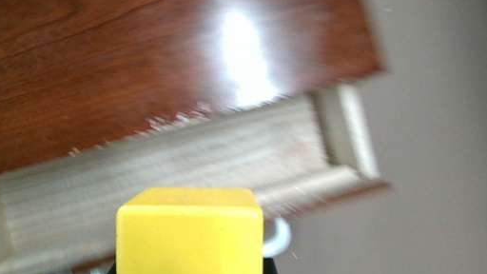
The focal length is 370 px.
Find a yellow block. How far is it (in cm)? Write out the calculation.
Position in the image: (188, 242)
Edges: (117, 269), (262, 269)
Span in pixels = 262 − 117 = 145 px
Physical span ≈ 5.0 cm
Distance from the camera = focal length × physical span ÷ span in pixels = 370 × 5.0 ÷ 145 = 12.8 cm
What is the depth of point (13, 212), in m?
0.324
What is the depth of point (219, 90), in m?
0.259
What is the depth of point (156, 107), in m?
0.254
